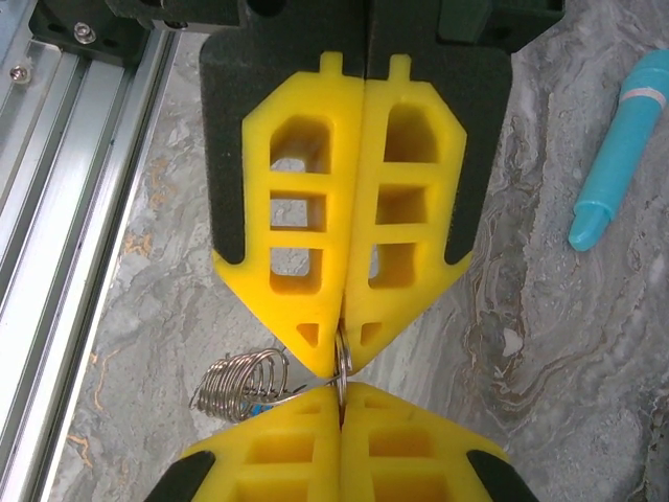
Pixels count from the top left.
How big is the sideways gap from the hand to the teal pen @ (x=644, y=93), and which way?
Right 28.8 centimetres.
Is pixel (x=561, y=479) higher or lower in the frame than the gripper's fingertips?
Lower.
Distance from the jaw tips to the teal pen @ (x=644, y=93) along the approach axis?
33.3 centimetres.
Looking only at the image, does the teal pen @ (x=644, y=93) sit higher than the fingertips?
Yes.
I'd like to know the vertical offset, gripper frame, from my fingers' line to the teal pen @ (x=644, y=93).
Up 4.4 centimetres.
